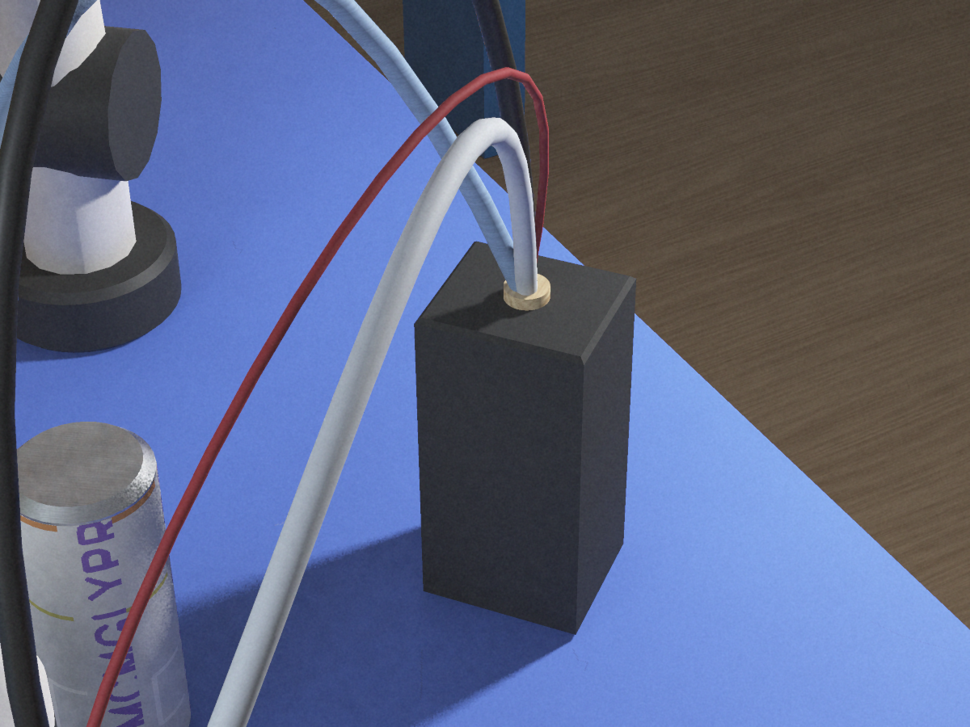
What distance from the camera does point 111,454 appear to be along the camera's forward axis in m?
0.701

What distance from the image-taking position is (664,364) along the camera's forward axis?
95.7 cm

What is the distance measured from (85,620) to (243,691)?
0.870 feet

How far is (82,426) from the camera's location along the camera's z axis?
71.3cm

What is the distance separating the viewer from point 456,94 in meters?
0.559

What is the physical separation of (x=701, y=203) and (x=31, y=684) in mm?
1757

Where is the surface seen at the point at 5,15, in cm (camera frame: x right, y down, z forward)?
(-20.5, -14.9, 87.1)

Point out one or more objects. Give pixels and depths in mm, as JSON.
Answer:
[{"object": "can", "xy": [99, 574], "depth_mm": 695}]

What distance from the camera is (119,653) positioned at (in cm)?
48.4

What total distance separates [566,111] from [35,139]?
75.55 inches

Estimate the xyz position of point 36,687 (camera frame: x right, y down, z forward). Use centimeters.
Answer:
(-10.9, 7.9, 49.3)

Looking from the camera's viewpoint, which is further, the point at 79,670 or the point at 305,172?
the point at 305,172

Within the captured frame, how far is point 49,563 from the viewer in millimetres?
692

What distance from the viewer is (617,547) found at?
84.7 centimetres

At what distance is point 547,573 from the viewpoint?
0.800 meters

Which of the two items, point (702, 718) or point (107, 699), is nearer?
point (107, 699)

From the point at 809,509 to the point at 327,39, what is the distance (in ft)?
1.567
